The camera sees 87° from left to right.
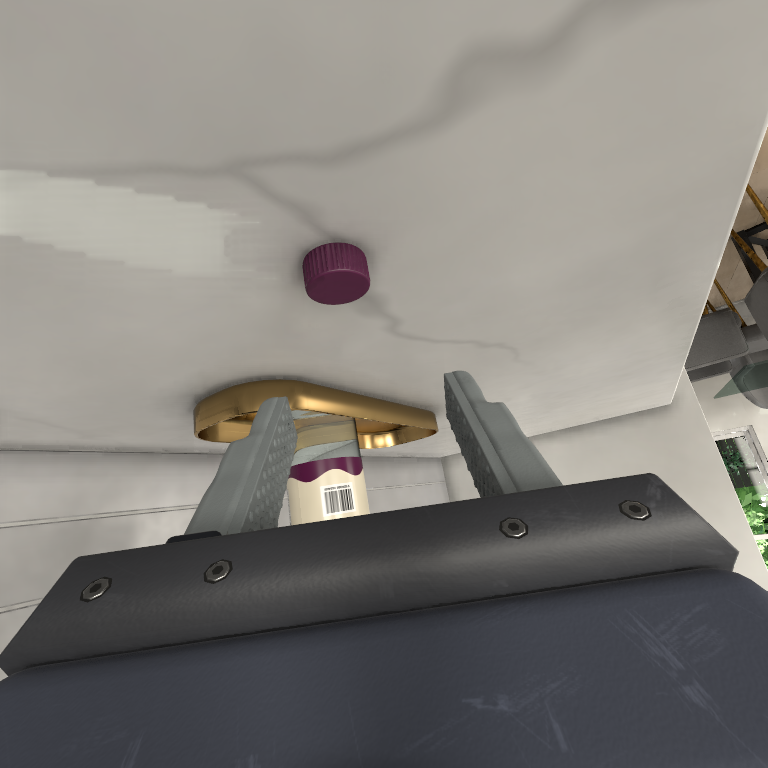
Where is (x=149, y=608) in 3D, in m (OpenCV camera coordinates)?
(-0.037, 0.035, 0.063)

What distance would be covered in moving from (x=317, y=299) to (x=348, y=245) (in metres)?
0.032

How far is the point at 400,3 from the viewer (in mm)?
106

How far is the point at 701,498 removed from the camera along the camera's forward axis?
3.032ft

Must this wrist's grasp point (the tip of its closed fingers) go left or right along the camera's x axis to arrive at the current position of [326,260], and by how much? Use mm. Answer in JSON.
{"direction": "left", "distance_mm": 21}

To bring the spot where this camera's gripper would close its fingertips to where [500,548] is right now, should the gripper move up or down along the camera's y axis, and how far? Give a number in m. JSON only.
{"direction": "down", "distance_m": 0.018}

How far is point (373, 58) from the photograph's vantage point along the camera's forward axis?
0.118 meters

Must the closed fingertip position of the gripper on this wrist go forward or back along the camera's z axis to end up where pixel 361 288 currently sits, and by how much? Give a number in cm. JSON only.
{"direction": "forward", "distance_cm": 4.4}

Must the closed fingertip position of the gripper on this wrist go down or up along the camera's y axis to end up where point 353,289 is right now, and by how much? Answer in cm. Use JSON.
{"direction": "up", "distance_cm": 5.7}

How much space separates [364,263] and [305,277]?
30 mm

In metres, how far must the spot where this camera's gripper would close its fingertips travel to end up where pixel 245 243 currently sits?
0.095

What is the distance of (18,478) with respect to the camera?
1.379 feet

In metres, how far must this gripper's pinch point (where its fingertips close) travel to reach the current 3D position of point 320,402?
0.223

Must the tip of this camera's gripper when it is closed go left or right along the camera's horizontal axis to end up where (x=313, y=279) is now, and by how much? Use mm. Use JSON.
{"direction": "left", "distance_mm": 28}

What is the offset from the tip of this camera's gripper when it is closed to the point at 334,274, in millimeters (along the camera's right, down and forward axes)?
(-17, -61, 28)

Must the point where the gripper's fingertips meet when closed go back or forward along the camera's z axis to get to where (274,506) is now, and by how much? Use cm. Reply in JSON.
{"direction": "back", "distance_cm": 4.1}

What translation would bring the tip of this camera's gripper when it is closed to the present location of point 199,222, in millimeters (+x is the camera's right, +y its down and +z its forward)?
(-70, -76, 4)

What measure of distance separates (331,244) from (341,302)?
0.033 meters

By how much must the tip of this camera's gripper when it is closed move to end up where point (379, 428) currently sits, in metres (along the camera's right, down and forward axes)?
(-0.001, 0.062, 0.479)

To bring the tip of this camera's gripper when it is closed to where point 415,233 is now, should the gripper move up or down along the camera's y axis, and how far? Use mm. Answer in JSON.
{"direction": "up", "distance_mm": 83}
